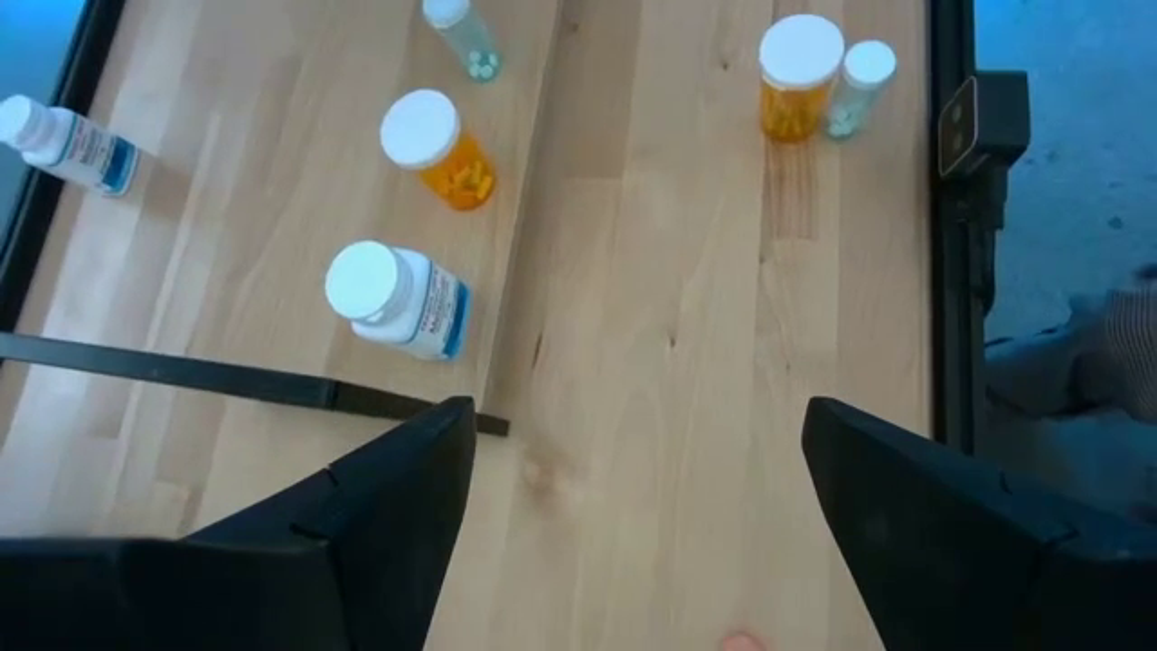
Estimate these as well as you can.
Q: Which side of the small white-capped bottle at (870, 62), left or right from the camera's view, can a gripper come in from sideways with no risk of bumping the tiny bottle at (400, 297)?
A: Right
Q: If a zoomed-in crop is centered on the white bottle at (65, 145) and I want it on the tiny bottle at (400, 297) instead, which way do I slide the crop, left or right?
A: Right
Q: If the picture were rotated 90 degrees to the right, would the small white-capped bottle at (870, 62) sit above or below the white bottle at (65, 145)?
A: Below
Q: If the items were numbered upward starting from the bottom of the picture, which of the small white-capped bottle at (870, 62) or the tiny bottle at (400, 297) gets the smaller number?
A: The tiny bottle
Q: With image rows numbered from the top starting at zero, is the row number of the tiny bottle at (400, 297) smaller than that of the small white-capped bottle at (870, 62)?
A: No
